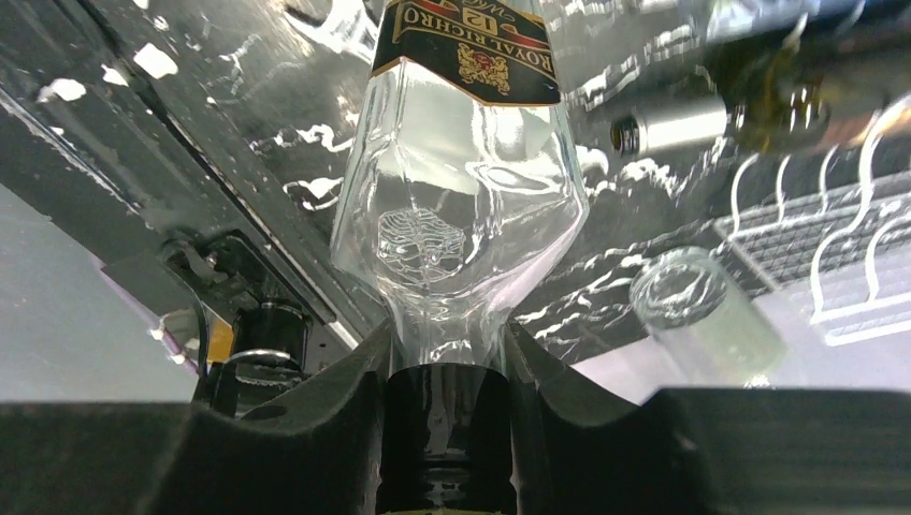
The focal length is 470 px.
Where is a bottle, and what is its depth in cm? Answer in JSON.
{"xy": [801, 96], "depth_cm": 29.3}
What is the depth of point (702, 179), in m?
0.41
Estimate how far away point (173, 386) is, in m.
0.47
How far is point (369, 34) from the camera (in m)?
0.28
